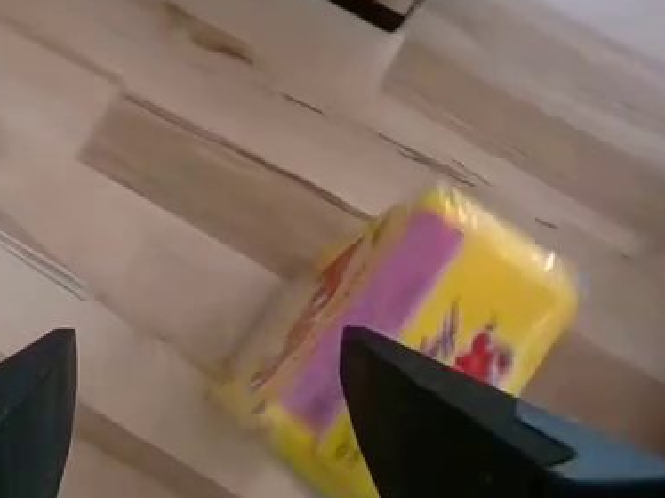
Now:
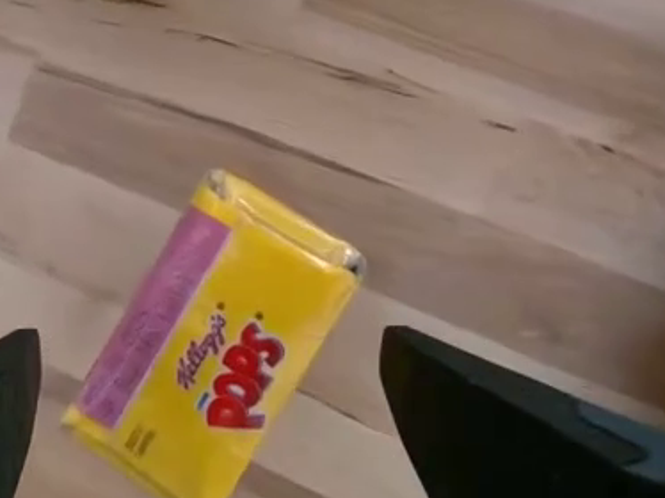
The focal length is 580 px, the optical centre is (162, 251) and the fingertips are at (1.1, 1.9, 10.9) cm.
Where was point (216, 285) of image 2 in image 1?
[450, 284]
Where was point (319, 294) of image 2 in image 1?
[544, 305]
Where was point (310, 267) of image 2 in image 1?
[535, 280]
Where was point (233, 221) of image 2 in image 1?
[465, 226]
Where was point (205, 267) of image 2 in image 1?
[439, 267]
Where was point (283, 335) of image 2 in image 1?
[513, 339]
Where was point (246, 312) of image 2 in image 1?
[480, 312]
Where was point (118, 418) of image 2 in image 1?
[330, 420]
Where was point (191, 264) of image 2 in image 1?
[424, 262]
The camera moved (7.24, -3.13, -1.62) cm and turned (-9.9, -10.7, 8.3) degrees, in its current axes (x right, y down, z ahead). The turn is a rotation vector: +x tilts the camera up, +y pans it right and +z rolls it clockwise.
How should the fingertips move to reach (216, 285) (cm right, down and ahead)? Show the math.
Match in image 1: (450, 284)
Lens distortion: small
Without the rotation = (450, 284) rotated by (9.9, 10.7, -8.3) degrees = (600, 125)
Shift in x = 600 - 216 = 384 px
Pixels from centre = 600 - 162 = 438 px
Depth = (focal length * move right - pixels from centre * move ahead) / shift = (580 * 7.24 - 438 * (-1.62)) / 384 = (4199.2 - (-709.56)) / 384 = 4908.76 / 384 = 12.8 cm
Right of the camera = (x - centre x) * depth / focal length = (216 - 162) * 12.8 / 580 = 1.2 cm
Down from the camera = (y - centre y) * depth / focal length = (285 - 251) * 12.8 / 580 = 0.8 cm
Offset = (right, down, depth) - fingertips = (1.2, 0.8, 12.8) - (1.1, 1.9, 10.9) = (0.1, -1.1, 1.9) cm
Would the fingertips close on that exact spot? no
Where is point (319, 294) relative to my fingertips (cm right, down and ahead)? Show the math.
Match in image 1: (544, 305)
Lens distortion: small
Without the rotation = (544, 305) rotated by (9.9, 10.7, -8.3) degrees = (724, 131)
Shift in x = 724 - 319 = 405 px
Pixels from centre = 724 - 162 = 562 px
Depth = (focal length * move right - pixels from centre * move ahead) / shift = (580 * 7.24 - 562 * (-1.62)) / 405 = (4199.2 - (-910.44)) / 405 = 5109.64 / 405 = 12.6 cm
Right of the camera = (x - centre x) * depth / focal length = (319 - 162) * 12.6 / 580 = 3.4 cm
Down from the camera = (y - centre y) * depth / focal length = (294 - 251) * 12.6 / 580 = 0.9 cm
Offset = (right, down, depth) - fingertips = (3.4, 0.9, 12.6) - (1.1, 1.9, 10.9) = (2.3, -1.0, 1.7) cm
Would the fingertips close on that exact spot? no
